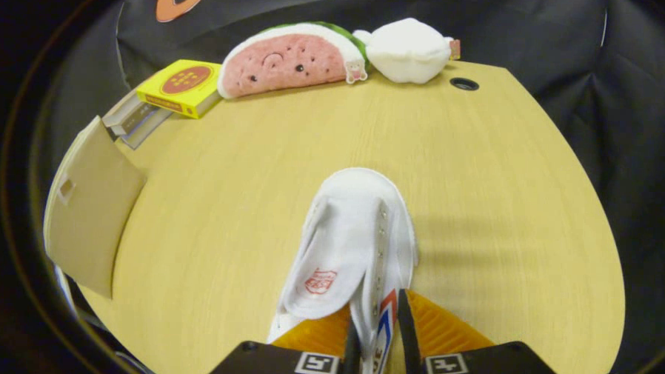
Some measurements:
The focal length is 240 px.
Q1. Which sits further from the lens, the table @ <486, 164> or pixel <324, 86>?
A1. pixel <324, 86>

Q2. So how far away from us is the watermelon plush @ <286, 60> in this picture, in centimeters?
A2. approx. 35.6 cm

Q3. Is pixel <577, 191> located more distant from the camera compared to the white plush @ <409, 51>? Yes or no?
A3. no

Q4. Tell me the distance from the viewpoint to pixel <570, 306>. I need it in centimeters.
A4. approx. 9.5 cm

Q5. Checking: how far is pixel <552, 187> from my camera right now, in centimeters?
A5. approx. 18.6 cm

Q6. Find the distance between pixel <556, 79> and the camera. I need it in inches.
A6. approx. 16.5 in

